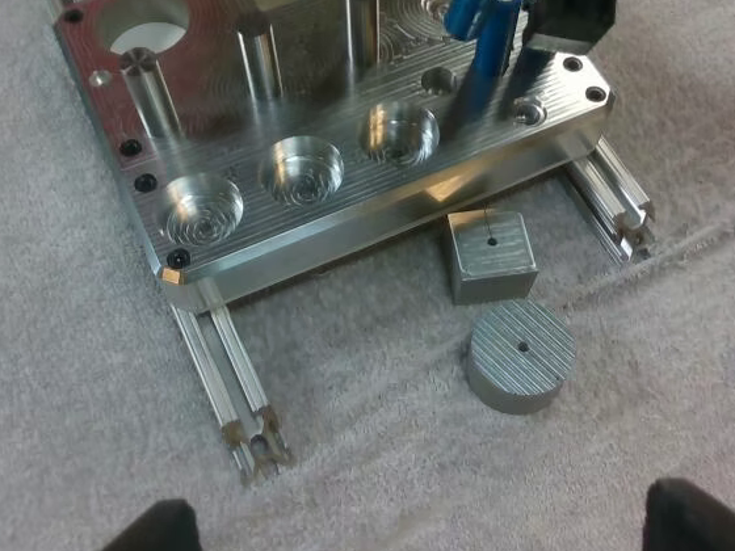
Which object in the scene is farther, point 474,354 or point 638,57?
point 638,57

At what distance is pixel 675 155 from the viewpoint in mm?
461

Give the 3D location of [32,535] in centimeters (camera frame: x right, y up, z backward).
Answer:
(-15.1, -11.7, -36.4)

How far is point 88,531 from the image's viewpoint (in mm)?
365

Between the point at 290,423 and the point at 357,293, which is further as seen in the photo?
the point at 357,293

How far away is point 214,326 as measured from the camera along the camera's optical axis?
38.9cm

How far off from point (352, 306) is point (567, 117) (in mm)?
145

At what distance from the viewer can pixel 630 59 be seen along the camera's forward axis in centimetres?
49.6

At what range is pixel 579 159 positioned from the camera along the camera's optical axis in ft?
1.422

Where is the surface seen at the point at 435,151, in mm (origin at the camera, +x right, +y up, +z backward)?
(33, 61, -395)

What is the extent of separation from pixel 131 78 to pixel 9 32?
0.642 feet

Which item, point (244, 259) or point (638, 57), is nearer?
point (244, 259)

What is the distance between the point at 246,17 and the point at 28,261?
0.175m

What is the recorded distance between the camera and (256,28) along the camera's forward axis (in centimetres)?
37.3

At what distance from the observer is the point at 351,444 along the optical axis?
382mm

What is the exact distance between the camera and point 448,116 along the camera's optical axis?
15.90 inches

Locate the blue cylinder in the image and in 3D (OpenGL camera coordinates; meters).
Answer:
[490,49], at (0.061, 0.112, -0.401)

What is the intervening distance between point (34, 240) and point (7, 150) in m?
0.065
